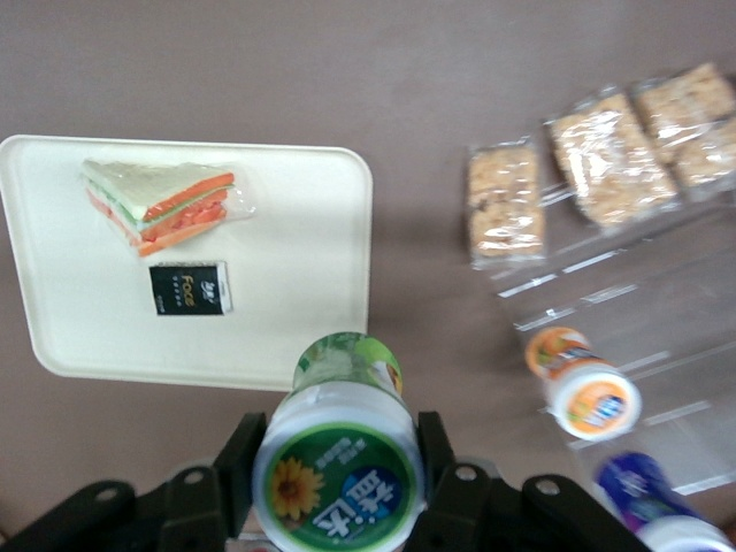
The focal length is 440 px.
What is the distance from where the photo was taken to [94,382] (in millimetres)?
526

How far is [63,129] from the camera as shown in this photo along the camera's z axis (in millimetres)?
443

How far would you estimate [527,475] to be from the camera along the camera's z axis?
1.740 ft

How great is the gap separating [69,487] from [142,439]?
134 mm

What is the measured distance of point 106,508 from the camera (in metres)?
0.09

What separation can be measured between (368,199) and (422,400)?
0.24 metres

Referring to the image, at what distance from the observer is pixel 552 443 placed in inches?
20.26

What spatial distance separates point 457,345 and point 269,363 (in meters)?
0.21

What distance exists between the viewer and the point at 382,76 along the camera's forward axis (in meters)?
0.41

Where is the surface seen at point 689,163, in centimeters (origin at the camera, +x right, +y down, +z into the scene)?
(26.8, -9.6, 37.2)

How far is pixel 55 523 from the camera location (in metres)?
0.09

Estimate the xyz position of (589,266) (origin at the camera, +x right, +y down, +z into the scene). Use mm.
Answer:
(221, -11, 452)

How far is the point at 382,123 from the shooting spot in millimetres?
425

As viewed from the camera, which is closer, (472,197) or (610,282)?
(472,197)

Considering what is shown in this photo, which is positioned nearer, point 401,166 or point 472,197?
point 472,197

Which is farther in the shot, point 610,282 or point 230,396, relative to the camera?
point 230,396

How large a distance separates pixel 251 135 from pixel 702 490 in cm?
65.0

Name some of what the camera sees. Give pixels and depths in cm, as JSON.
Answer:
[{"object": "green gum", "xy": [339, 457], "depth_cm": 13.1}, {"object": "small black packet", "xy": [190, 289], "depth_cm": 44.9}, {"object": "wrapped sandwich", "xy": [162, 204], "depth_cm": 37.2}, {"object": "tray", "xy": [312, 265], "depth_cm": 46.8}, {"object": "orange-bodied bottle", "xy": [584, 384], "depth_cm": 30.3}]
